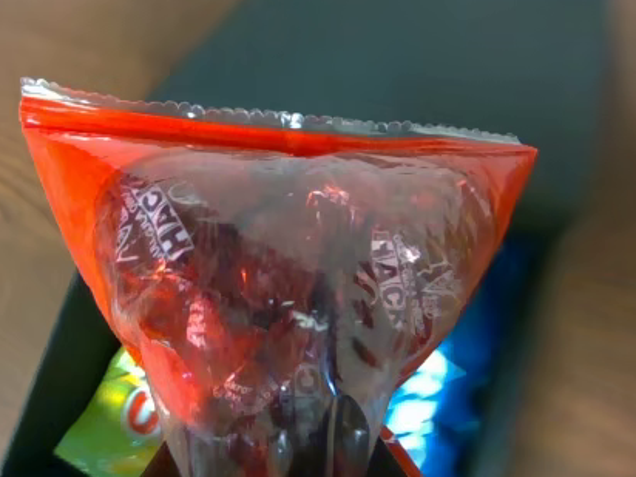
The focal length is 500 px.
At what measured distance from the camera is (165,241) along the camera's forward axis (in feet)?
0.28

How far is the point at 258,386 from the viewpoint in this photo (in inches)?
2.83

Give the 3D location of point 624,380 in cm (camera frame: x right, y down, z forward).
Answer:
(13.9, 6.5, 24.1)

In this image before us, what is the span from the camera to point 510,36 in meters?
0.27

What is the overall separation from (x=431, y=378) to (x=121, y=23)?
327 mm

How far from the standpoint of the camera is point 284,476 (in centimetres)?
6.7

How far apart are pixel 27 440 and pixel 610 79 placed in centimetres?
34.2

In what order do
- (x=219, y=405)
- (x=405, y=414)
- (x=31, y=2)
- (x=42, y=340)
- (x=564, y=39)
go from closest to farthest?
(x=219, y=405)
(x=405, y=414)
(x=564, y=39)
(x=42, y=340)
(x=31, y=2)

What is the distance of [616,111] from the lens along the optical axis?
0.892 feet

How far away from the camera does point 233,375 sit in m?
0.07

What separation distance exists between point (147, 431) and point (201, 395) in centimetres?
20.5

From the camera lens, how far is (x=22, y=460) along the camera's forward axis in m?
0.22

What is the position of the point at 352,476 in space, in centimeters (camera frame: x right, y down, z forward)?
(0.4, 3.1, 6.4)

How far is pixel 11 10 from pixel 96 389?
1.090ft

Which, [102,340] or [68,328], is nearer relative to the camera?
[68,328]

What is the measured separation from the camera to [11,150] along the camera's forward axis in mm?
357

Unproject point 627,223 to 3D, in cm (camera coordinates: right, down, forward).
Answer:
(14.8, -0.7, 25.8)

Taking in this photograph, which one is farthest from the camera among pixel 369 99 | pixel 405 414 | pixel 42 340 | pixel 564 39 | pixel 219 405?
pixel 42 340

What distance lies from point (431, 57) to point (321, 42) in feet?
0.18

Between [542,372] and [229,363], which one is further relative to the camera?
[542,372]

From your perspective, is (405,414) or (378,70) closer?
(405,414)

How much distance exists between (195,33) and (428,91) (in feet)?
0.60

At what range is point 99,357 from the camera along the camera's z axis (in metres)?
0.26
